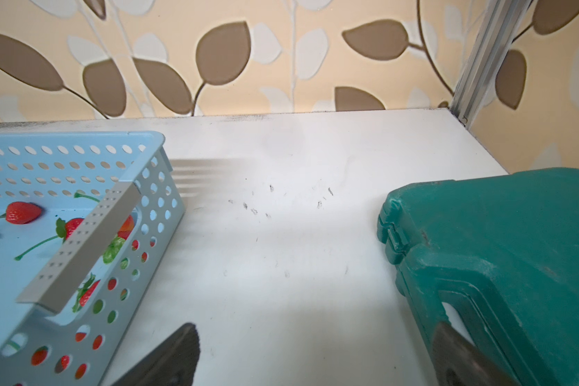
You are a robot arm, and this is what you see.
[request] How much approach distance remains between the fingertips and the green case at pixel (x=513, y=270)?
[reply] 5.0 cm.
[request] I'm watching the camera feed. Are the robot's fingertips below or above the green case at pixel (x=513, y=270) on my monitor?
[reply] Below.
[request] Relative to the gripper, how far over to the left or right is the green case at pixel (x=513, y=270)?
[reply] Right: 12.5 cm.
